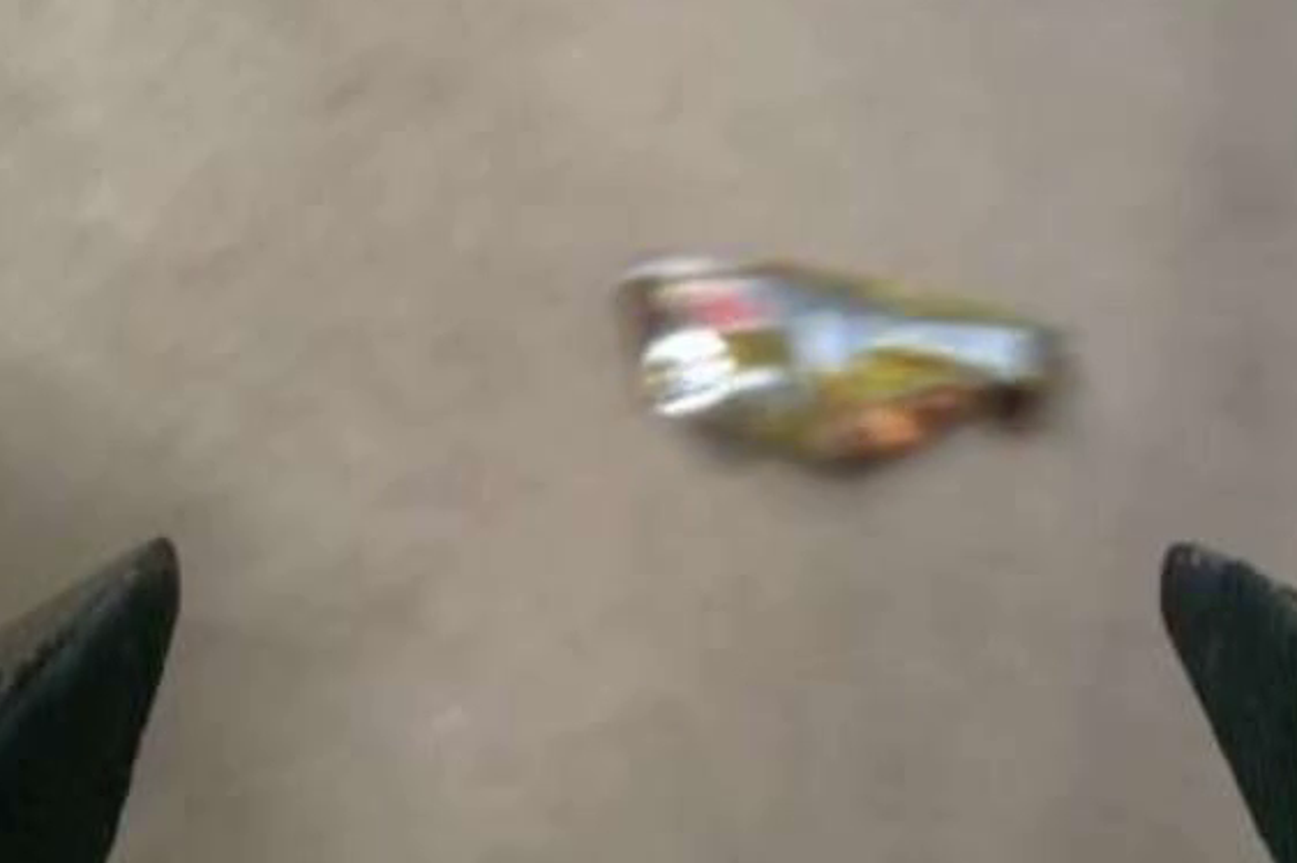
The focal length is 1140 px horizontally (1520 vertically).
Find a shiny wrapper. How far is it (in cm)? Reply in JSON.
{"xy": [841, 361], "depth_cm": 52.4}
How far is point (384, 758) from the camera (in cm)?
43.2
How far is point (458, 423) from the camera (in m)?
0.484
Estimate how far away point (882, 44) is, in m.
0.592
